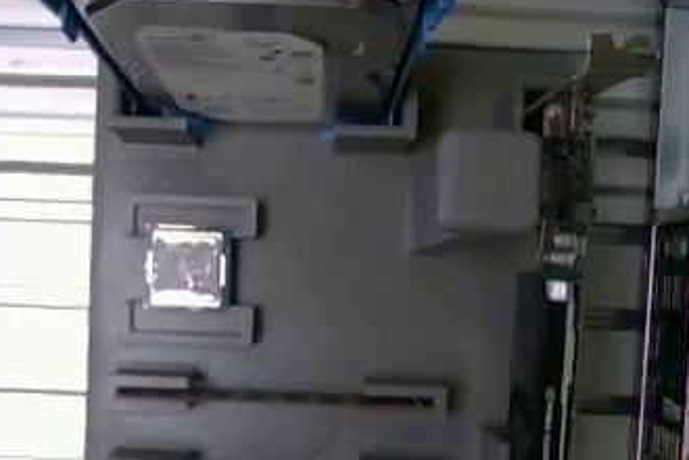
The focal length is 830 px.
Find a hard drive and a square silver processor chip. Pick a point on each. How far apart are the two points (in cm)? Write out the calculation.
Hard drive: at (218, 26), depth ~ 24.6 cm
Square silver processor chip: at (186, 256), depth ~ 35.9 cm
Gap across the image ~ 6.8 cm
Depth gap = 35.9 - 24.6 = 11.3 cm
Total distance = sqrt(gap across the image**2 + depth gap**2) = sqrt(6.8**2 + 11.3**2) = 13.2 cm
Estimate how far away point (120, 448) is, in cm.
37.0
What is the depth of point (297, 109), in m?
0.338
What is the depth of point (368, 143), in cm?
35.1
